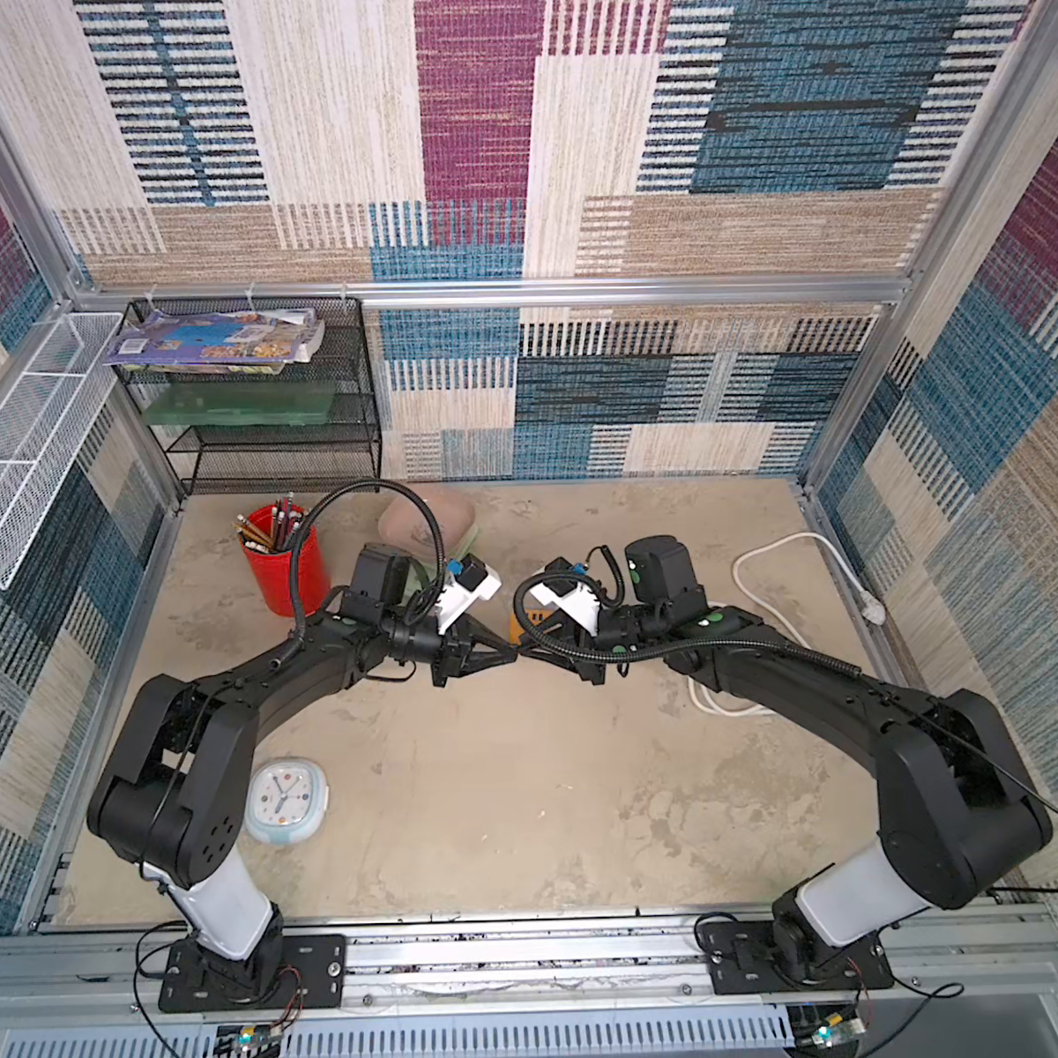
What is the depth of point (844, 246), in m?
0.934
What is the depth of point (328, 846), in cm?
84.1
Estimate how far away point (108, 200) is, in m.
0.862
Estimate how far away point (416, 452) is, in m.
1.219
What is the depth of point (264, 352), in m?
0.816
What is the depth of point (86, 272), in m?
0.937
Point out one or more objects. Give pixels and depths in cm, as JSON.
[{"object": "colourful magazine on shelf", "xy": [263, 341], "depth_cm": 83.0}, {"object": "green folder in shelf", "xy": [182, 403], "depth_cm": 100.8}, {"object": "black wire mesh shelf", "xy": [313, 422], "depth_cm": 95.1}, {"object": "aluminium front rail", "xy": [32, 994], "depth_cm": 74.0}]
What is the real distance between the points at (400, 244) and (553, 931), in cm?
90.2
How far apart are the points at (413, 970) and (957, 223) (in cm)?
115.0
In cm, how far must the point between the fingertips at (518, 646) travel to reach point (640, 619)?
15.4
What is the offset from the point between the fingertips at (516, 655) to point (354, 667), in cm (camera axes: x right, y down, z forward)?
-17.4, -1.0, -14.1
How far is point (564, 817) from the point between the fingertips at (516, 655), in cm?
23.0
